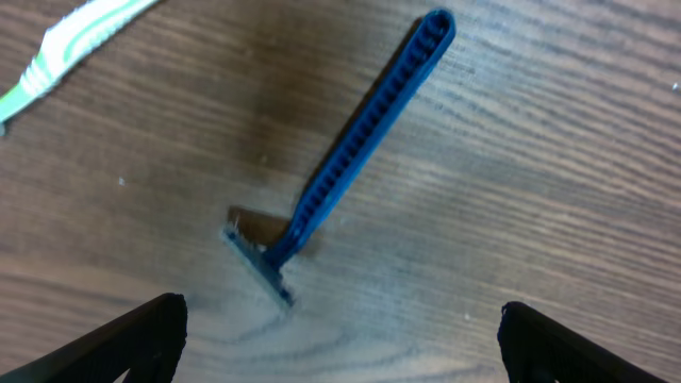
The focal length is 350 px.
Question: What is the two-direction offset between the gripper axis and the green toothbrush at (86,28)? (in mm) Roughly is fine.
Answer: 86 mm left and 71 mm up, roughly.

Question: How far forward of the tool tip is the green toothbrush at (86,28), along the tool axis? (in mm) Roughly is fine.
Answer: Close to 58 mm.

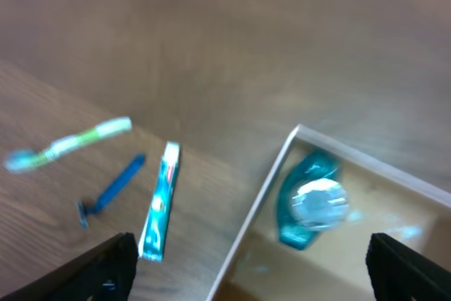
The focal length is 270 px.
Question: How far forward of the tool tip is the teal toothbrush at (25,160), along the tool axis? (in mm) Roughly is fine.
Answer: Close to 270 mm.

